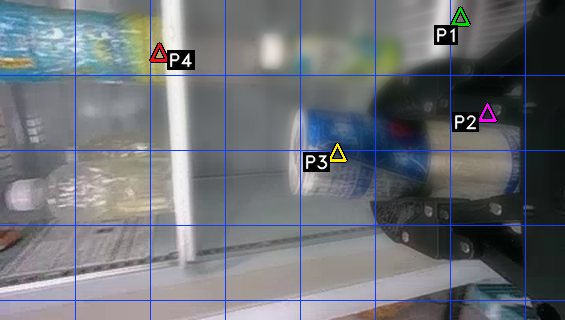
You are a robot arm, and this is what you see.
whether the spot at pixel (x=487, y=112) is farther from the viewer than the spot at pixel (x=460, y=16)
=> No.
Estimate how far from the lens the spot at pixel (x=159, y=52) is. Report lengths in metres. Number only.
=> 0.271
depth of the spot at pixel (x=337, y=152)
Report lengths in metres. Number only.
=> 0.153
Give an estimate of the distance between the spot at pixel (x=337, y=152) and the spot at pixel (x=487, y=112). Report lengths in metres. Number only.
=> 0.068
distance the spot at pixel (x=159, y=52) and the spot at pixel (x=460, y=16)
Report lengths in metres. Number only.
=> 0.753
